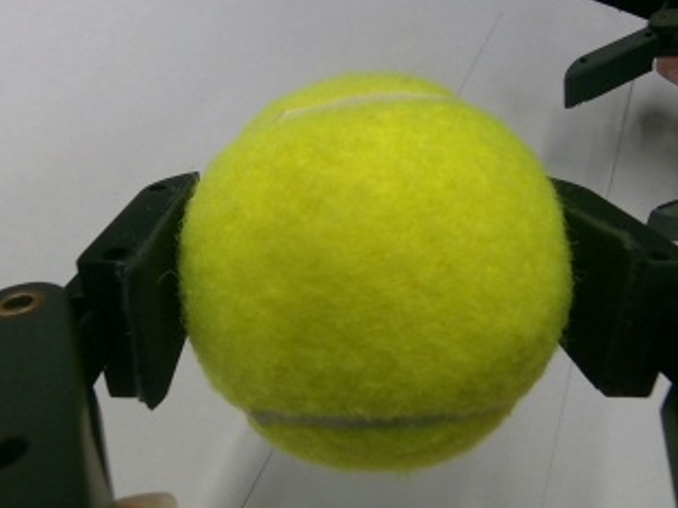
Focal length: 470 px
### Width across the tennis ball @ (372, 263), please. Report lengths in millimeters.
Around 65 mm across.

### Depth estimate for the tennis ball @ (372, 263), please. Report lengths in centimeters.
6.8 cm.

